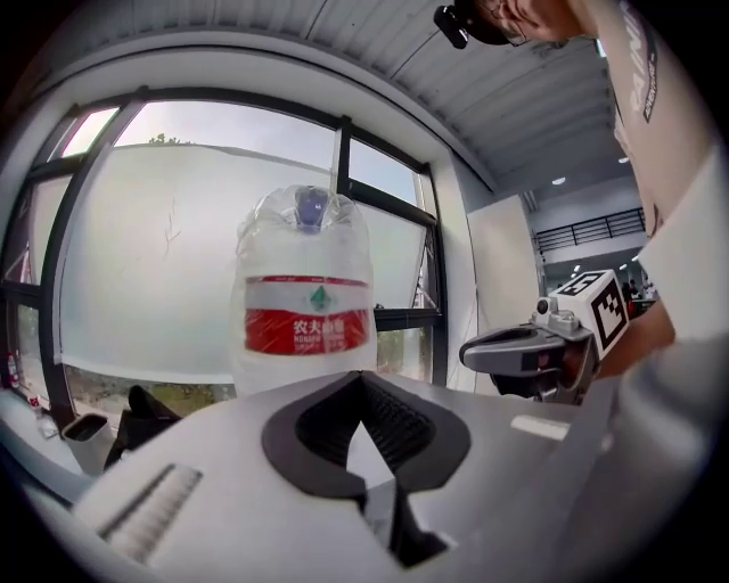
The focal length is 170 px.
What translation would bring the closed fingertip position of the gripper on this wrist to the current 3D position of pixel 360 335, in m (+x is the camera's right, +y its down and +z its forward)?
(-0.010, 0.015, 0.146)

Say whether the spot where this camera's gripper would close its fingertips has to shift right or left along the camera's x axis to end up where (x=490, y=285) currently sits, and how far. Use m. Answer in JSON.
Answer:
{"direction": "right", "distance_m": 0.894}

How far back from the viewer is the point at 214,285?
0.65 meters

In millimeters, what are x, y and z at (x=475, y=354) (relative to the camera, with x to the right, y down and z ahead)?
(119, 67, 154)

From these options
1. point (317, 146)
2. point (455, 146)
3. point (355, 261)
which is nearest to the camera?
point (355, 261)

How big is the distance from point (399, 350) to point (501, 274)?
91.7cm

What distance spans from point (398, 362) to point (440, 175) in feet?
5.80

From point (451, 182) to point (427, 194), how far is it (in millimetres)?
258

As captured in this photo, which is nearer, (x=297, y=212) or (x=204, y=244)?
(x=297, y=212)

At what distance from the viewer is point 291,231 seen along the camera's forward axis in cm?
21.7

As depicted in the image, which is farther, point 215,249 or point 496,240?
point 496,240

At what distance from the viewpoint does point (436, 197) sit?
1.46 m

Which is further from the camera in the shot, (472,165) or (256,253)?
(472,165)

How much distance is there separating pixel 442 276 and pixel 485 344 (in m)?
1.34

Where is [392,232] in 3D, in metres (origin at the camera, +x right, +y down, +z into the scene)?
(0.236, -0.446, 1.278)

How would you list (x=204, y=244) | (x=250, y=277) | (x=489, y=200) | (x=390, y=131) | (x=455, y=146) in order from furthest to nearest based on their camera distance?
1. (x=489, y=200)
2. (x=455, y=146)
3. (x=390, y=131)
4. (x=204, y=244)
5. (x=250, y=277)

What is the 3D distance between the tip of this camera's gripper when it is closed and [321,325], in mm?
120

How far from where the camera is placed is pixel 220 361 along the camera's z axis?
63.0 centimetres

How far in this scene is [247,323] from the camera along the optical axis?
8.00 inches

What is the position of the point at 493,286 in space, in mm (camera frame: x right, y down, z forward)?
(915, -27, 1021)

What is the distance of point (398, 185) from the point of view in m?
1.39

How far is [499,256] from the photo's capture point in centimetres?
98.9

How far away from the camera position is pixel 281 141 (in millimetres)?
851

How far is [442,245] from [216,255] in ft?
5.24

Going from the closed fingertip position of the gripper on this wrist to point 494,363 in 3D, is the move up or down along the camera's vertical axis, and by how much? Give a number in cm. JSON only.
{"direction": "down", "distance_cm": 2.2}

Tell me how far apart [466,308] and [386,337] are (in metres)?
0.66

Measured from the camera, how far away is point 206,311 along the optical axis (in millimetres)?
624
